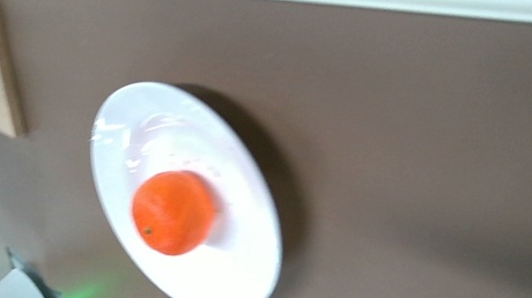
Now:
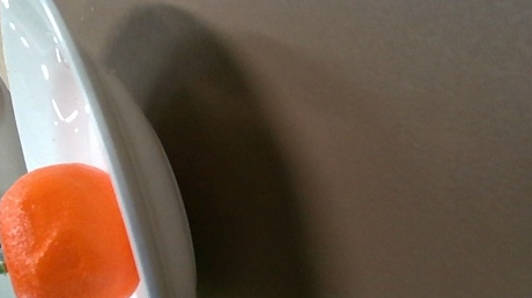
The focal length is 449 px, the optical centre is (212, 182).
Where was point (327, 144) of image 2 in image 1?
[286, 125]
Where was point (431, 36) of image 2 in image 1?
[315, 87]
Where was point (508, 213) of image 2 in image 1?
[345, 133]
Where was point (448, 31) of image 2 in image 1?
[319, 86]
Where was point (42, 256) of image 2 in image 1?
[163, 204]
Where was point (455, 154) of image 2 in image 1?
[329, 120]
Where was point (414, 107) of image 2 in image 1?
[314, 108]
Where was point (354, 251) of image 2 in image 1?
[304, 160]
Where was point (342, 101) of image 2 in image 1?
[290, 109]
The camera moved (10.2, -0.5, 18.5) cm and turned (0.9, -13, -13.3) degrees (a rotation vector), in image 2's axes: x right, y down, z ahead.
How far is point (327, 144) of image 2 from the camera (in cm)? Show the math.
Match in image 1: (286, 125)
Lens distortion: small
With the camera's turn undone = (286, 125) rotated by (-0.9, 13, 13.3) degrees = (407, 161)
Parallax in x = 407 − 327 = 80 px
Pixels from centre = 407 − 212 = 195 px
Depth = (focal length × move right − pixels from centre × move ahead) ÷ parallax = (449 × 10.2 − 195 × 18.5) ÷ 80 = (4579.8 − 3607.5) ÷ 80 = 972.3 ÷ 80 = 12.2 cm
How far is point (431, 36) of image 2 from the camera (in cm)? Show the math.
Match in image 1: (315, 87)
Lens distortion: small
With the camera's turn undone = (315, 87) rotated by (-0.9, 13, 13.3) degrees = (450, 127)
Parallax in y = 127 − 36 = 91 px
Pixels from centre = 127 − 182 = -55 px
Depth = (focal length × move down − pixels from centre × move ahead) ÷ parallax = (449 × (-0.5) − (-55) × 18.5) ÷ 91 = (-224.5 − (-1017.5)) ÷ 91 = 793 ÷ 91 = 8.7 cm
